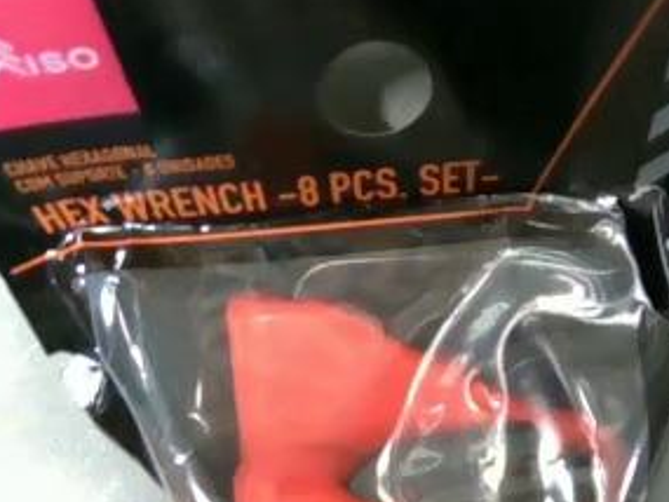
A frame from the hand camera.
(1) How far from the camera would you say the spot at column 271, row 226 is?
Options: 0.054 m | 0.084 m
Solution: 0.084 m
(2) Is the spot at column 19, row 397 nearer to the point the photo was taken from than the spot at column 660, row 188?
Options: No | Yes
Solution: No
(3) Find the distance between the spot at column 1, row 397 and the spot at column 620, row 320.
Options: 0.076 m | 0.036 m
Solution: 0.076 m
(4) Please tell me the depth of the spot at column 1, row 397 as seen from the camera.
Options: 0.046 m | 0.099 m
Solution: 0.099 m
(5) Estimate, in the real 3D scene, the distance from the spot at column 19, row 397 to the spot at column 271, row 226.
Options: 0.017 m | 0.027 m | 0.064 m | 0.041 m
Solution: 0.041 m
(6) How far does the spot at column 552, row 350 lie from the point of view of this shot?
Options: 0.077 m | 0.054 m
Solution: 0.077 m
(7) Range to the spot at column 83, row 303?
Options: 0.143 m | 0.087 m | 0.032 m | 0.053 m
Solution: 0.087 m
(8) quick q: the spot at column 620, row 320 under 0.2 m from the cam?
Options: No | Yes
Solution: Yes
